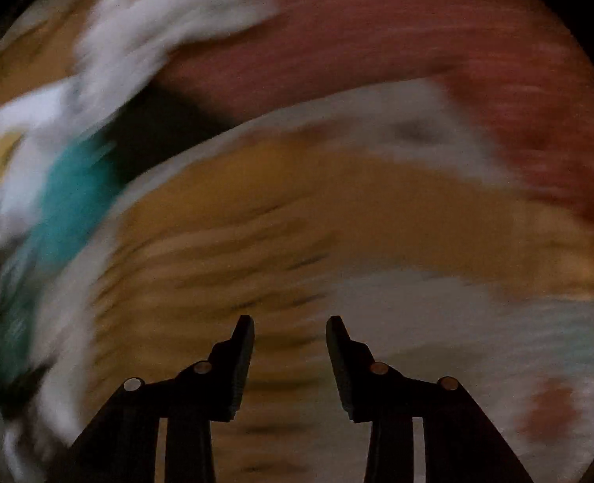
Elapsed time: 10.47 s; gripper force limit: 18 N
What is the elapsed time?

10.47 s

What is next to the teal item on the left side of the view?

A whitish, soft-looking item is next to the teal one.

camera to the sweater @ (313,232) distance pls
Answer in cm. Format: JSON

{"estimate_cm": 25}

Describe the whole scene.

A dark two-fingered gripper reaches over what looks like a pile of soft fabric items. A large tan piece with dark ridges or folds lies in the middle on a greyish surface, with reddish fabric above it and white and teal pieces to the left. The image is dim and blurred.

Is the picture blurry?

Yes, much of the picture is blurred.

